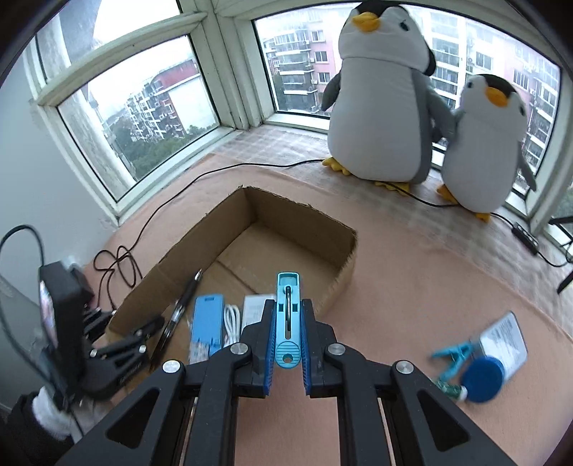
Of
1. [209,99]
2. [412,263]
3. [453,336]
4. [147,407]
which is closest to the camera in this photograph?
[147,407]

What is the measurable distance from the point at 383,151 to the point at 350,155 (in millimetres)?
55

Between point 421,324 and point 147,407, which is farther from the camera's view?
point 421,324

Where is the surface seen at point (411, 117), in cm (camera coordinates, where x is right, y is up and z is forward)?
(16.1, 17.1, 21.7)

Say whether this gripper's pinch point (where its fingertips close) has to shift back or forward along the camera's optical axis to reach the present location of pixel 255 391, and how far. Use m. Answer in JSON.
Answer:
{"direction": "back", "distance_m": 0.066}

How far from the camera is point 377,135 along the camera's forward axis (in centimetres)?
25.8

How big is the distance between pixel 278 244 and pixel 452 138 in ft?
0.94

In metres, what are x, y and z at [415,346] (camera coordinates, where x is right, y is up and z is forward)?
(0.130, -0.099, 0.181)

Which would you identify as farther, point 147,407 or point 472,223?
point 472,223

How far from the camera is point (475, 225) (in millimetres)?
246

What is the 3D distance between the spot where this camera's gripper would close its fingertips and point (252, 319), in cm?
8.7

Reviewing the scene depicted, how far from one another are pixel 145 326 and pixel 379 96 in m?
0.40

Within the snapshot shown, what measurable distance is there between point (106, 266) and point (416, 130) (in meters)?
0.58

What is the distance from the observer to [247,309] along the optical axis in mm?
209

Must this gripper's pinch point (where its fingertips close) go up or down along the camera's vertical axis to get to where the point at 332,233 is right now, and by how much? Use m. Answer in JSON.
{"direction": "up", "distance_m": 0.052}

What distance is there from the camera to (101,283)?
1.012 ft

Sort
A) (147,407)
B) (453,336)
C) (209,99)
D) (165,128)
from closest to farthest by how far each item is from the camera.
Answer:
(147,407)
(453,336)
(165,128)
(209,99)

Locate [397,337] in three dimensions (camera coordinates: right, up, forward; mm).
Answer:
(111, -90, 192)

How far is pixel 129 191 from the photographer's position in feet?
1.41

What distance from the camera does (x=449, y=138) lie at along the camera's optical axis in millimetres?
216

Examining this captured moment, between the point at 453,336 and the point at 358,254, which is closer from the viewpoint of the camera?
the point at 453,336

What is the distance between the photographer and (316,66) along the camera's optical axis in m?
0.36

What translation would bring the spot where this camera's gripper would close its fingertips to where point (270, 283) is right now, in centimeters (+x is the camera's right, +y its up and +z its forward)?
(-2.1, -0.3, 12.0)

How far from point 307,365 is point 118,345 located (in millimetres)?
207

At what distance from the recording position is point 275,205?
25.9 cm

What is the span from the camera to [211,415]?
0.04m

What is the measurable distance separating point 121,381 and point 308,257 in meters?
0.24
